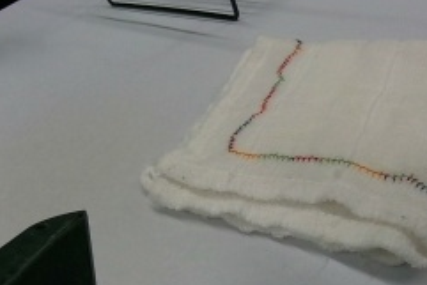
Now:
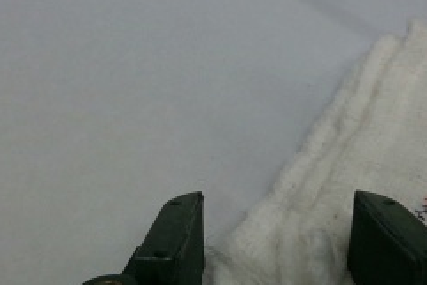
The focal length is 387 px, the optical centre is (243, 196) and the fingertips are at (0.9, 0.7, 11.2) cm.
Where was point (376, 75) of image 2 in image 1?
[238, 70]
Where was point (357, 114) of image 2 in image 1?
[225, 90]
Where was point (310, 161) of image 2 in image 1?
[208, 117]
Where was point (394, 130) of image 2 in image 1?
[242, 91]
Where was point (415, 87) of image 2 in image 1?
[258, 68]
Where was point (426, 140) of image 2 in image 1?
[258, 90]
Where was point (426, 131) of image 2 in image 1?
[259, 86]
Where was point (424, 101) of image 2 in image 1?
[262, 73]
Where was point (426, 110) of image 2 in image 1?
[262, 77]
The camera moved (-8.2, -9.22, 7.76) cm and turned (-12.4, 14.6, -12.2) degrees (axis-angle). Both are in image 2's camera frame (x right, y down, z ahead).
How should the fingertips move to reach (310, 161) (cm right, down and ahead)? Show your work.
Match in image 1: (208, 117)
Lens distortion: small
Without the rotation = (208, 117) rotated by (12.4, -14.6, 12.2) degrees = (128, -1)
Shift in x = 128 - 310 = -182 px
Pixels from centre = 128 - 243 = -115 px
Depth = (focal length × move right - pixels from centre × move ahead) / shift = (387 × (-8.2) - (-115) × 7.76) / (-182) = (-3173.4 - (-892.4)) / (-182) = -2281 / (-182) = 12.5 cm
Right of the camera = (x - centre x) × depth / focal length = (310 - 243) × 12.5 / 387 = 2.2 cm
Down from the camera = (y - centre y) × depth / focal length = (161 - 196) × 12.5 / 387 = -1.1 cm
Offset = (right, down, depth) - fingertips = (2.2, -1.1, 12.5) - (0.9, 0.7, 11.2) = (1.3, -1.8, 1.3) cm
Would the fingertips close on that exact spot? no
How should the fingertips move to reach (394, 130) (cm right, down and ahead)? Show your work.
Match in image 1: (242, 91)
Lens distortion: small
Without the rotation = (242, 91) rotated by (12.4, -14.6, 12.2) degrees = (172, -19)
Shift in x = 172 - 394 = -222 px
Pixels from centre = 172 - 243 = -71 px
Depth = (focal length × move right - pixels from centre × move ahead) / shift = (387 × (-8.2) - (-71) × 7.76) / (-222) = (-3173.4 - (-550.96)) / (-222) = -2622.44 / (-222) = 11.8 cm
Right of the camera = (x - centre x) × depth / focal length = (394 - 243) × 11.8 / 387 = 4.6 cm
Down from the camera = (y - centre y) × depth / focal length = (130 - 196) × 11.8 / 387 = -2.0 cm
Offset = (right, down, depth) - fingertips = (4.6, -2.0, 11.8) - (0.9, 0.7, 11.2) = (3.7, -2.7, 0.6) cm
Would the fingertips close on that exact spot? no
